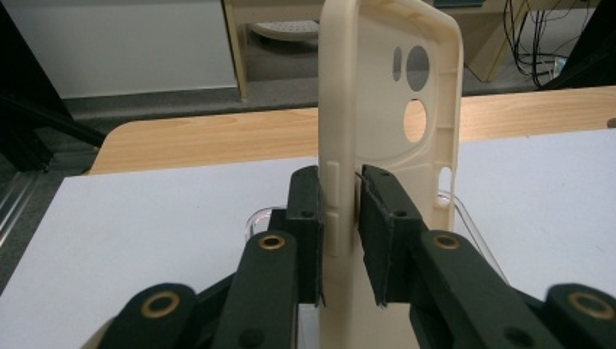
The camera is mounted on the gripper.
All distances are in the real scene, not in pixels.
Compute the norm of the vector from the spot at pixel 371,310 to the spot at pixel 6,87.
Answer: 1299 millimeters
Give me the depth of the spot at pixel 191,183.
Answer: 250 millimeters
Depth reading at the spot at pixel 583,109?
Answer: 359 millimeters
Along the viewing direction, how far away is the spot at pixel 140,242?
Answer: 213 millimeters
